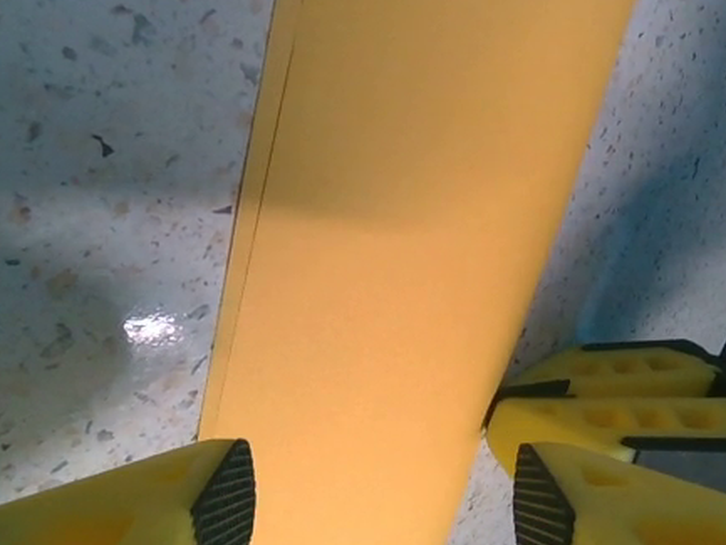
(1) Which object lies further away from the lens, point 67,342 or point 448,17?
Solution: point 448,17
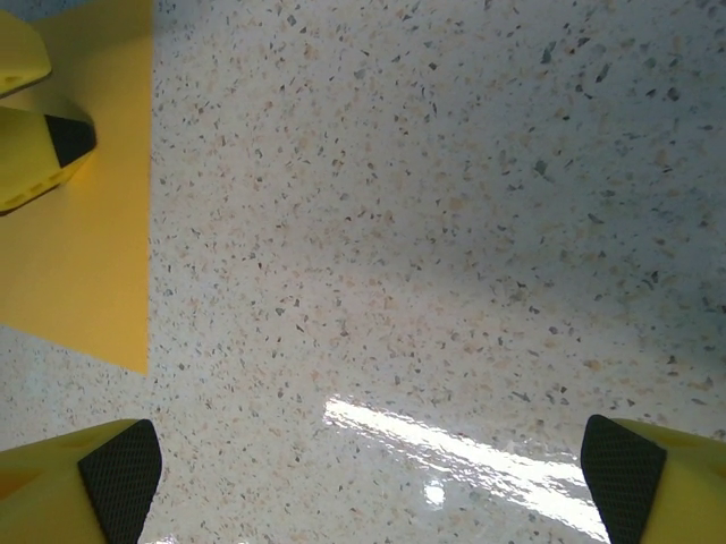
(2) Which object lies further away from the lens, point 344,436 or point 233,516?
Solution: point 233,516
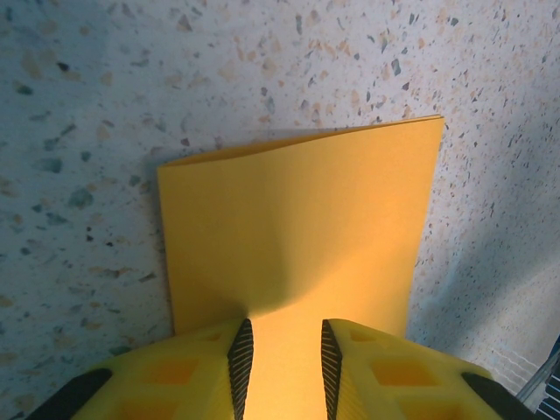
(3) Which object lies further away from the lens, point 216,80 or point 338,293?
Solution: point 338,293
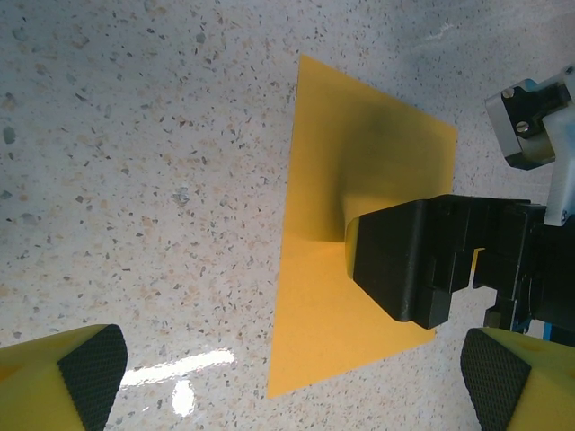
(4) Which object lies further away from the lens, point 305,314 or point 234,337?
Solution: point 305,314
